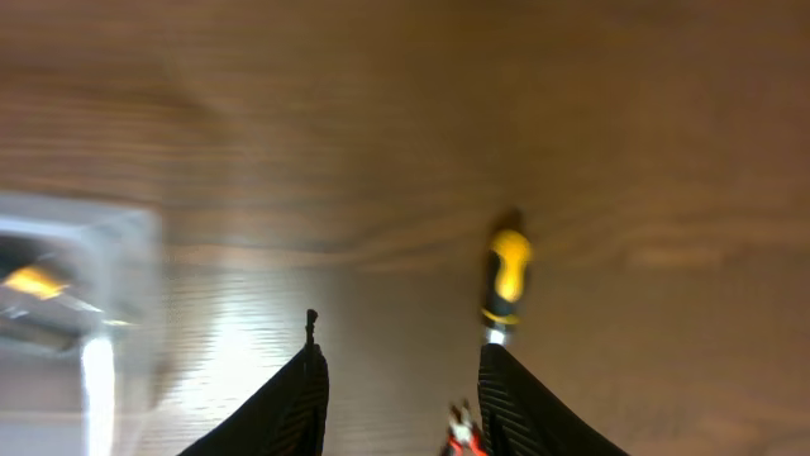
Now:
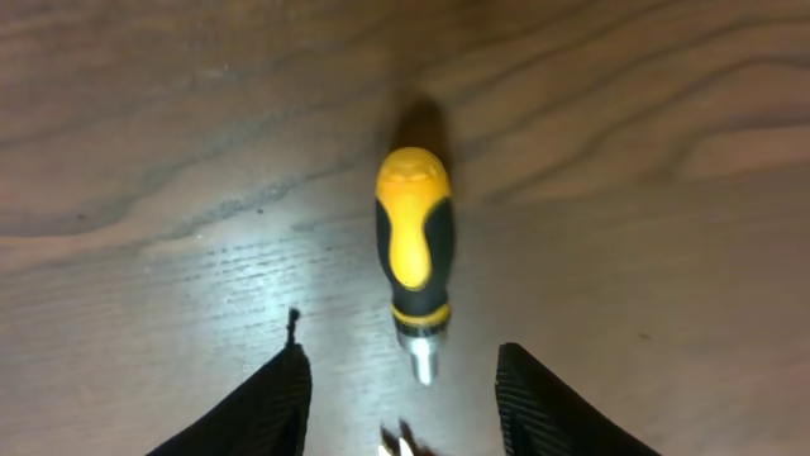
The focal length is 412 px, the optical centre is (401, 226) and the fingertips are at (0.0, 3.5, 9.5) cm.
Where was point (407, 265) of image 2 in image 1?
[508, 286]
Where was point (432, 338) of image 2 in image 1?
[506, 333]
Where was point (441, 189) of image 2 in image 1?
[527, 250]
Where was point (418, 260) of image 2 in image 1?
[513, 283]
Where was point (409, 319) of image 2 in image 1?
[497, 319]
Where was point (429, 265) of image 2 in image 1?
[521, 288]
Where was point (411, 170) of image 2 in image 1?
[514, 238]
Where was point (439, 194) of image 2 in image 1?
[526, 252]
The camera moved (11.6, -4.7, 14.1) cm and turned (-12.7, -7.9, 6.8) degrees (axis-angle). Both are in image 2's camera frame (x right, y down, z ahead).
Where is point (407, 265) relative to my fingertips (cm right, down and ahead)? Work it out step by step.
Same point in image 1: (508, 286)
Lens distortion: small
Corrected for the turn = (508, 286) rotated by (12.7, 7.9, -6.8) degrees = (572, 178)
Shift in x = 572 − 407 = 165 px
Pixels from centre = 572 − 401 = 171 px
Depth = (focal length × move right − pixels from centre × move ahead) / shift = (412 × 11.6 − 171 × 14.1) / 165 = (4779.2 − 2411.1) / 165 = 2368.1 / 165 = 14.4 cm
Right of the camera = (x − centre x) × depth / focal length = (407 − 401) × 14.4 / 412 = 0.2 cm
Down from the camera = (y − centre y) × depth / focal length = (265 − 226) × 14.4 / 412 = 1.4 cm
From the fingertips = (right, down, depth) − fingertips = (0.2, 1.4, 14.4) − (0.0, 3.5, 9.5) = (0.2, -2.1, 4.9) cm
Is that point where the fingertips would close? no
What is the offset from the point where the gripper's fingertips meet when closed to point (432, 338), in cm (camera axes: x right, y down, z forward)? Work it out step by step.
Same point in image 1: (506, 333)
Lens distortion: small
Corrected for the turn = (506, 333) rotated by (12.7, 7.9, -6.8) degrees = (572, 226)
Shift in x = 572 − 432 = 140 px
Pixels from centre = 572 − 401 = 171 px
Depth = (focal length × move right − pixels from centre × move ahead) / shift = (412 × 11.6 − 171 × 14.1) / 140 = (4779.2 − 2411.1) / 140 = 2368.1 / 140 = 16.9 cm
Right of the camera = (x − centre x) × depth / focal length = (432 − 401) × 16.9 / 412 = 1.3 cm
Down from the camera = (y − centre y) × depth / focal length = (338 − 226) × 16.9 / 412 = 4.6 cm
From the fingertips = (right, down, depth) − fingertips = (1.3, 4.6, 16.9) − (0.0, 3.5, 9.5) = (1.3, 1.1, 7.4) cm
Is that point where the fingertips would close? no
